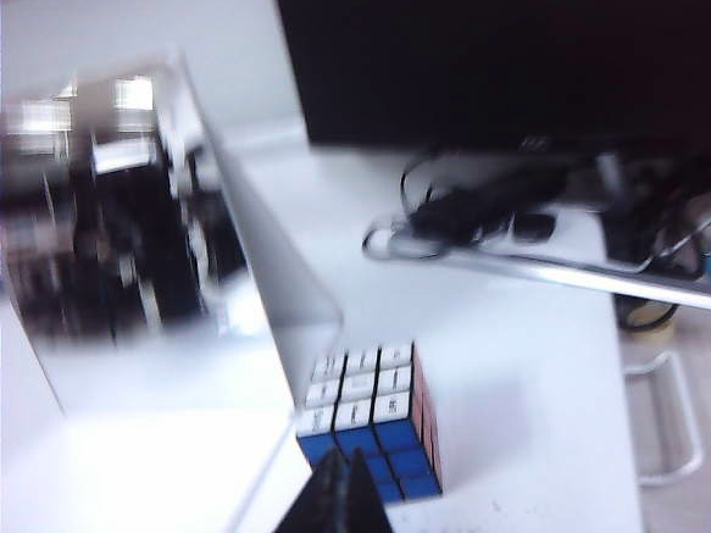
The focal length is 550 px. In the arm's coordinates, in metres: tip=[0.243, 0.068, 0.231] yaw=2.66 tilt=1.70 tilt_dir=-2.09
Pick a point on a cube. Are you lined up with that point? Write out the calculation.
Cube: at (367, 401)
Going straight down, the gripper lands: below the image
Offset right in the image ≈ -0.033 m
Offset up in the image ≈ 0.141 m
Image right, in the arm's axes = (cos(yaw), sin(yaw)) = (cos(2.66), sin(2.66)) = (-0.886, 0.463)
Image up, in the arm's axes = (-sin(yaw), cos(yaw)) = (-0.463, -0.886)
Move = offset right × image right + offset up × image up = -0.033 × (-0.886, 0.463) + 0.141 × (-0.463, -0.886) = (-0.036, -0.140) m
Target = tip + move = (0.243, 0.068) + (-0.036, -0.140) = (0.207, -0.072) m
Length of the move = √((-0.036)² + (-0.140)²) = 0.145 m
Lined up (within 0.02 m)? 0.145 ≥ 0.02, so no
